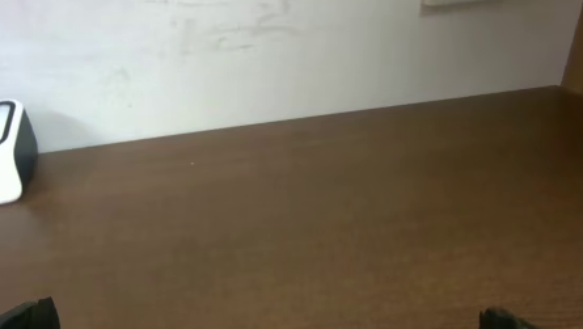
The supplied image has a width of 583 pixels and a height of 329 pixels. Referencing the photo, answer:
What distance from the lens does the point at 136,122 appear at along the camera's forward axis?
0.599m

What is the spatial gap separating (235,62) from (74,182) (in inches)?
10.45

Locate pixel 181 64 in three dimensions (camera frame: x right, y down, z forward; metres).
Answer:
(-0.151, -0.136, 0.574)

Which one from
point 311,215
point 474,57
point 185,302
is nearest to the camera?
point 185,302

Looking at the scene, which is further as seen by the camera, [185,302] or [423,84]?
[423,84]

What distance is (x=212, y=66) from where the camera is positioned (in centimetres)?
58.4

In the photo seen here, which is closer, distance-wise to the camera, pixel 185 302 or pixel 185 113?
pixel 185 302

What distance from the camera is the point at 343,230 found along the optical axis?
1.331 feet

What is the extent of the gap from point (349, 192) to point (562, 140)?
0.290 meters

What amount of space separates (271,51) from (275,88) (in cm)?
5.3

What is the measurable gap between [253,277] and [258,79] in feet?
1.090

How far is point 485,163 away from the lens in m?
0.507

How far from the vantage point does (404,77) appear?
65.3 cm

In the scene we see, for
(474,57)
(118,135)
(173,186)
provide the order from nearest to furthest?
1. (173,186)
2. (118,135)
3. (474,57)

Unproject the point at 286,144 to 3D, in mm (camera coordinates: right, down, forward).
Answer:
(-8, -26, 575)

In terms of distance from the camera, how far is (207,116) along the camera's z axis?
2.020ft

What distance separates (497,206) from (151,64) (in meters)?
0.449

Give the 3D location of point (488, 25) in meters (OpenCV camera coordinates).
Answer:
(0.283, -0.201, 0.642)

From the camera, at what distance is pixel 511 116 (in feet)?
2.037

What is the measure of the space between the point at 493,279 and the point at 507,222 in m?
0.087

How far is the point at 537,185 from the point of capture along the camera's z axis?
0.460 m

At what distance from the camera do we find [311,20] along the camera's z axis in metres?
0.583

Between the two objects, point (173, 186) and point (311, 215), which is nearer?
point (311, 215)
